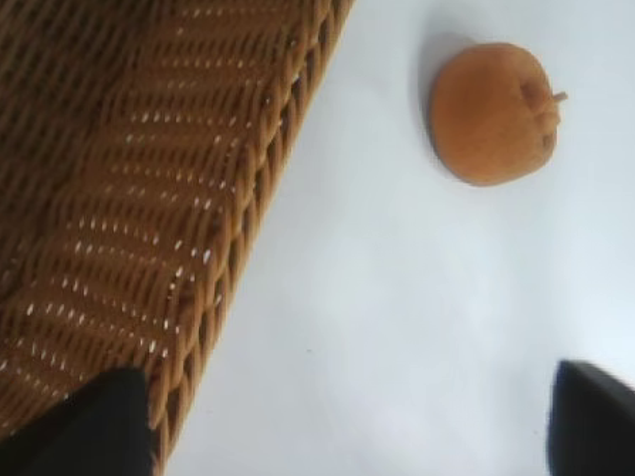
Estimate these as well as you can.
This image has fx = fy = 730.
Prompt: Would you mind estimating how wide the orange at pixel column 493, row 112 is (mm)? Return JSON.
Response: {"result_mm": 75}

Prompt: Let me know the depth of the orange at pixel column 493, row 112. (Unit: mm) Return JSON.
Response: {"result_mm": 401}

